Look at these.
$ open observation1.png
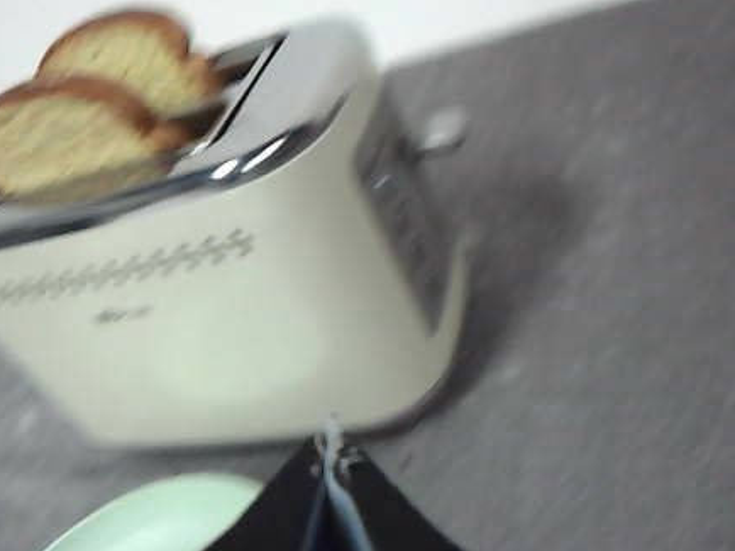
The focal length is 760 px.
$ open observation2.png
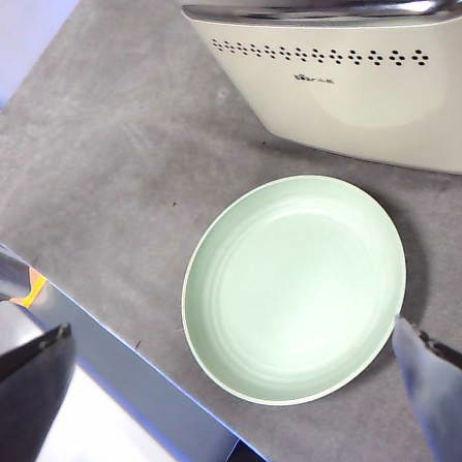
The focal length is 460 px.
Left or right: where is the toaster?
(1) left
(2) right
(2)

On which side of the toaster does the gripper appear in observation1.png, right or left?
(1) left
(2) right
(2)

